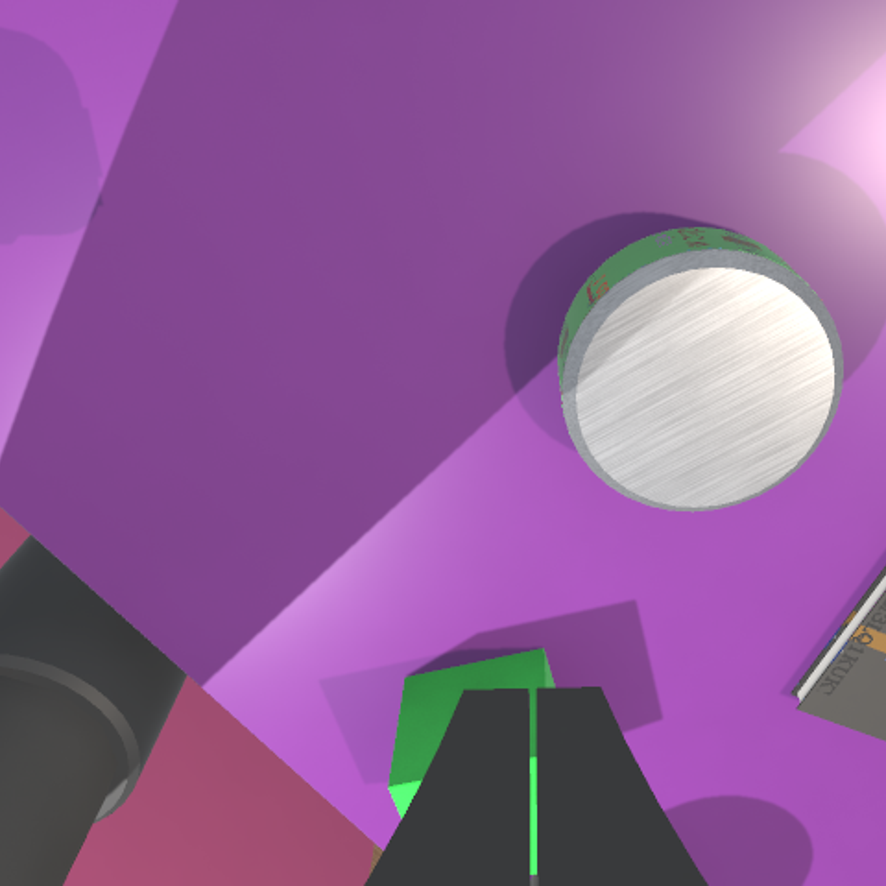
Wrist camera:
How should I move — left/right, up/down — so the gripper aims at the spot at [698, 83] in inches? Roughly is fine. Number only. Positive means right and up. (2, 2)
Do we move right or left to line up with the spot at [818, 630]? right
How far laterally do the gripper fingers have to travel to be aligned with the can at pixel [698, 370] in inches? Roughly is fine. Number only. Count right as positive. 2
Sideways move to line up with the spot at [831, 722], please. In inches, please. Roughly is fine. Number only. Use signs: + is right. 5
